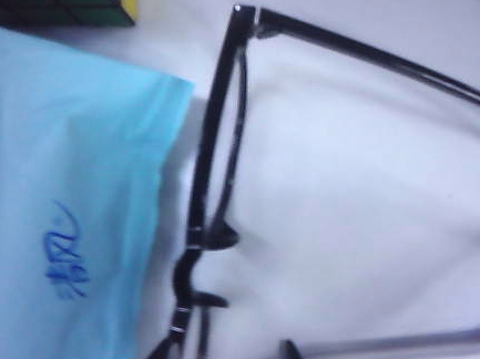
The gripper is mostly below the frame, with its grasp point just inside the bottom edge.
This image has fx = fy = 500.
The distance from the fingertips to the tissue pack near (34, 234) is 7.0cm.
